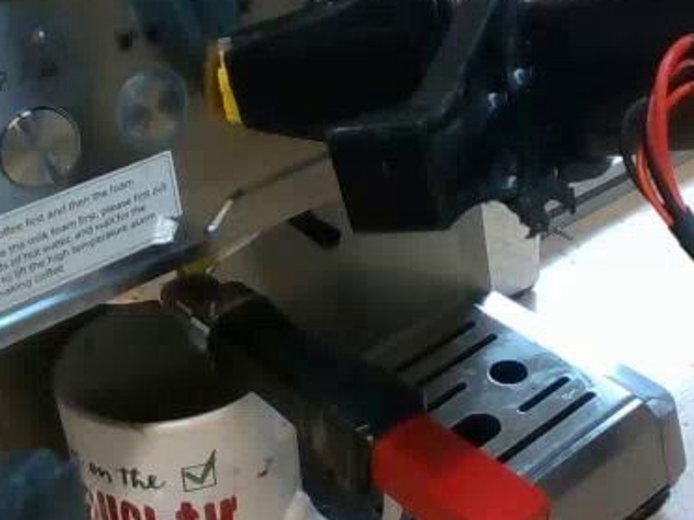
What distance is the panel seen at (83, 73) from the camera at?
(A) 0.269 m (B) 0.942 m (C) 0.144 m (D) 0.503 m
A
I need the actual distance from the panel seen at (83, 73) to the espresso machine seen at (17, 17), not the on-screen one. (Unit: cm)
2.0 cm
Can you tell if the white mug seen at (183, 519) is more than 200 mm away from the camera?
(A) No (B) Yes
B
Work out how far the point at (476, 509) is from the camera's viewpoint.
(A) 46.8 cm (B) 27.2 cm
B
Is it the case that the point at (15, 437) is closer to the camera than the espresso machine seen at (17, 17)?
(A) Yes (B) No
B
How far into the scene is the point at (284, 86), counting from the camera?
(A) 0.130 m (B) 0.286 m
B
